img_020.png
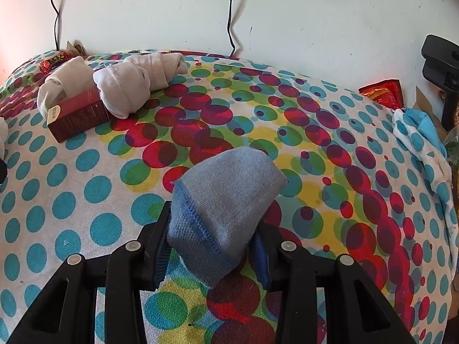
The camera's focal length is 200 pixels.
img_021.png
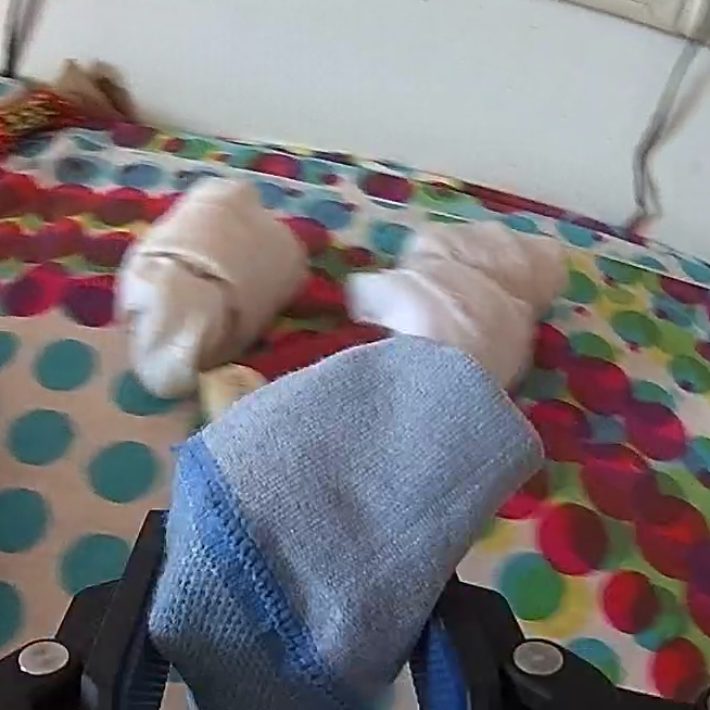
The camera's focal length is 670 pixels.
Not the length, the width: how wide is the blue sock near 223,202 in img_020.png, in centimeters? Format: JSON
{"result_cm": 4.3}
